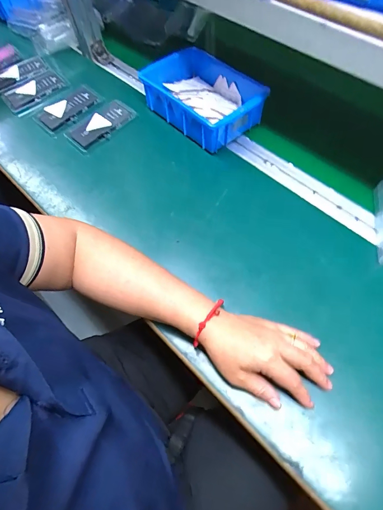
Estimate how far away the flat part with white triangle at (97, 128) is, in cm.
60.7
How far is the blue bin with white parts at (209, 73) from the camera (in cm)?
58.9
